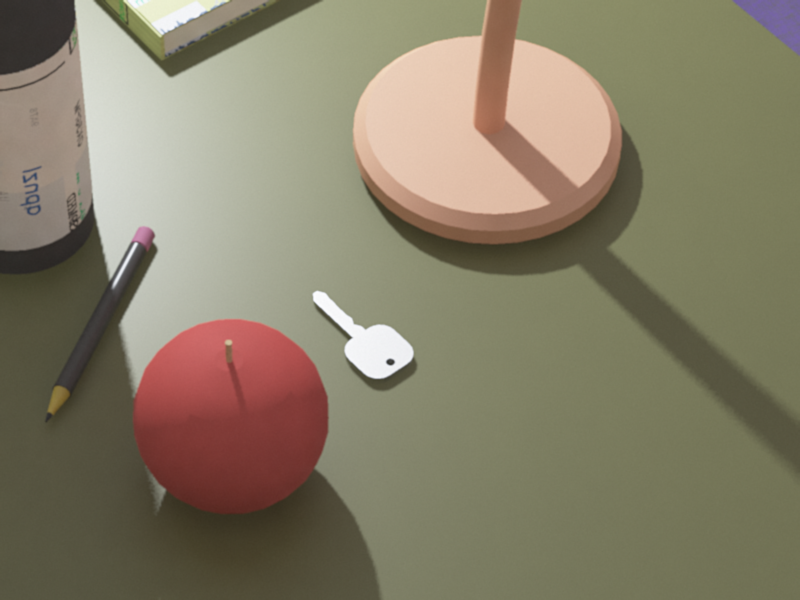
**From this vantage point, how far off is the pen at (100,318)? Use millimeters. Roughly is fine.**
1048

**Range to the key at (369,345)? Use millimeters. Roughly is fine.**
1049

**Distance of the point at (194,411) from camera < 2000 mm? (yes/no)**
yes

